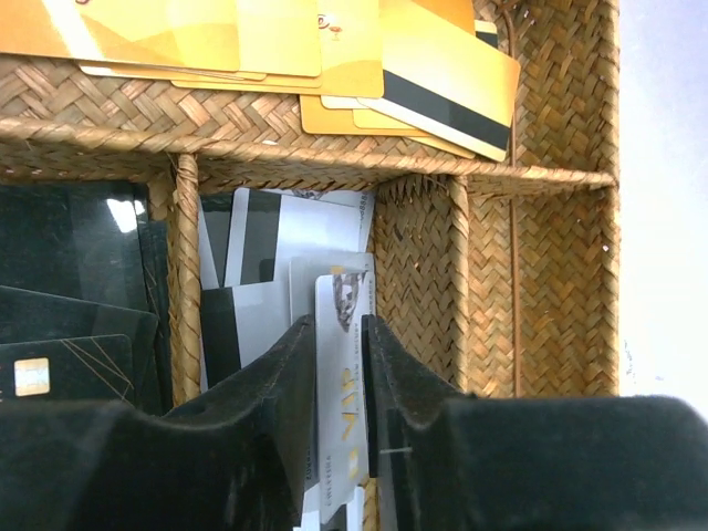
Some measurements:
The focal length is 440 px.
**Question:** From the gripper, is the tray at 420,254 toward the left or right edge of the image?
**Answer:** right

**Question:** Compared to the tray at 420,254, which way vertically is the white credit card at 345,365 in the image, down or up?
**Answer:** down

